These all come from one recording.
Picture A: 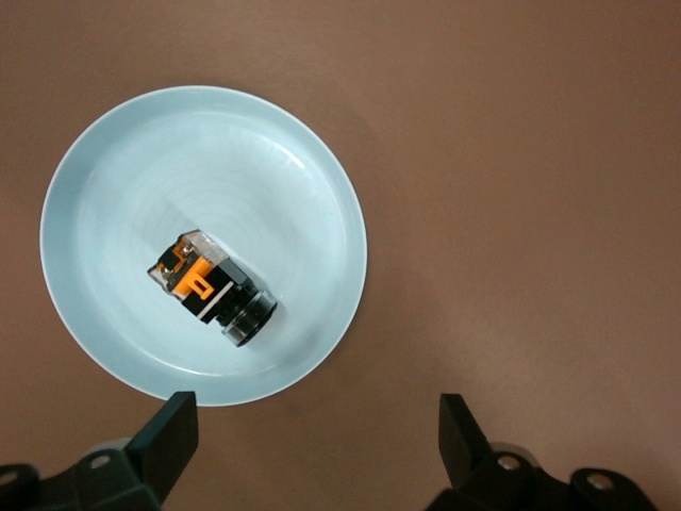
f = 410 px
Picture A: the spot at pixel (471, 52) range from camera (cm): 24.4
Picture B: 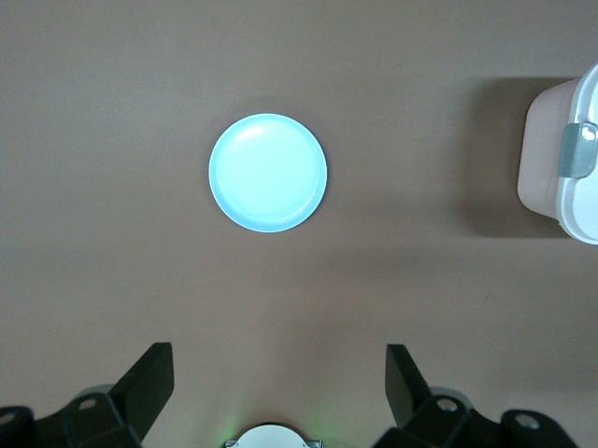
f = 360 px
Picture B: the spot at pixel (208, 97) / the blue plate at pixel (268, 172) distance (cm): 14.7
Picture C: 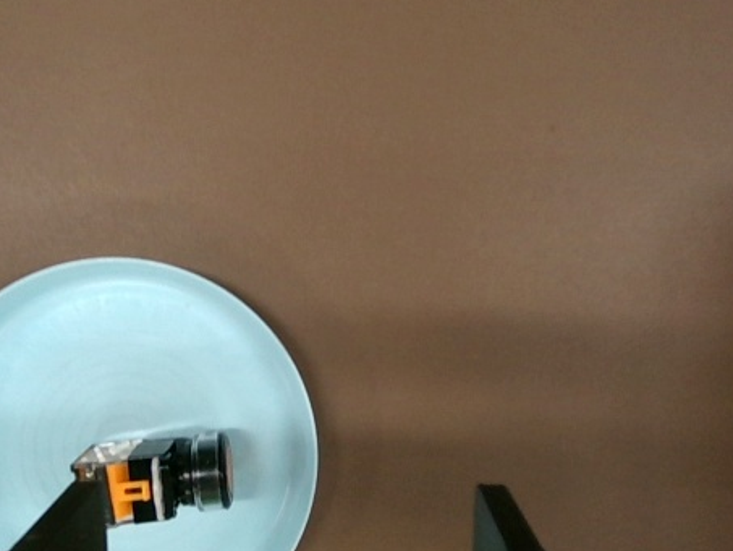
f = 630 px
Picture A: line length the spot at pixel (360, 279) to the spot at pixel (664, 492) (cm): 27.2
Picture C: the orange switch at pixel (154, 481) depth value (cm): 26.3
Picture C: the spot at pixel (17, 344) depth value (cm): 28.7
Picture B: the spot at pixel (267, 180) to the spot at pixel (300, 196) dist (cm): 5.9
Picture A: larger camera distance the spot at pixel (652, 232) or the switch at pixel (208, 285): spot at pixel (652, 232)
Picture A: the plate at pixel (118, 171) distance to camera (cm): 24.1
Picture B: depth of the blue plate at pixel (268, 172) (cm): 58.3
